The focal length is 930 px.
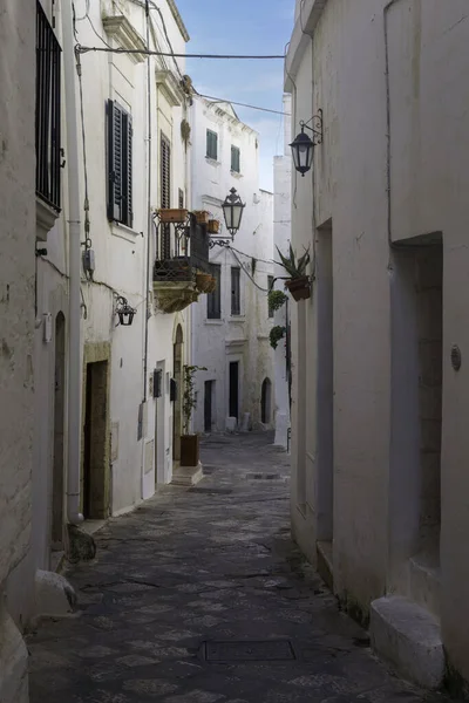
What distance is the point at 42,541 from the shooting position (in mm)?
7504

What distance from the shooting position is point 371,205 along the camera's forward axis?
656cm

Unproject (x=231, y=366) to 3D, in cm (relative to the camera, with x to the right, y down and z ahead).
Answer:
(-10, 52, 3294)

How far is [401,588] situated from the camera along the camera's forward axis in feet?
19.8

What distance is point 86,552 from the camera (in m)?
9.35

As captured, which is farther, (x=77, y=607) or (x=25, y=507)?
(x=77, y=607)

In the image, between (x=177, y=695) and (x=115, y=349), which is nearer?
(x=177, y=695)

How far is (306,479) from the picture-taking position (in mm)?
10180

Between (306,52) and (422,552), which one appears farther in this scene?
(306,52)

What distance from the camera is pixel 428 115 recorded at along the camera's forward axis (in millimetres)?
5348

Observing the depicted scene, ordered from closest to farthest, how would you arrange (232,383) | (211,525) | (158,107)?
(211,525), (158,107), (232,383)

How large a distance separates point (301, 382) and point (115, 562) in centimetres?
286

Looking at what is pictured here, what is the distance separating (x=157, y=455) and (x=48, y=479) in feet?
29.9

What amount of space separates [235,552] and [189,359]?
1161 cm

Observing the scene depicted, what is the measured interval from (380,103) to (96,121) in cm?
603

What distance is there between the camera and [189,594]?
26.2ft

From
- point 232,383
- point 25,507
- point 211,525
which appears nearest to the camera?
point 25,507

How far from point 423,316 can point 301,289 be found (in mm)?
3558

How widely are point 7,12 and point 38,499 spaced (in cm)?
409

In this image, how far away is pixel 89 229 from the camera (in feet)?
36.0

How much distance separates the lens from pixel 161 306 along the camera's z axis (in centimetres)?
1662

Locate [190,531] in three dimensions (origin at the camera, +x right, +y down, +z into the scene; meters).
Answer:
(-0.55, 2.25, 11.68)

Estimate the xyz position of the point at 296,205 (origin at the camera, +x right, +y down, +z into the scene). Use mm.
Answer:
(746, -1770, 11312)
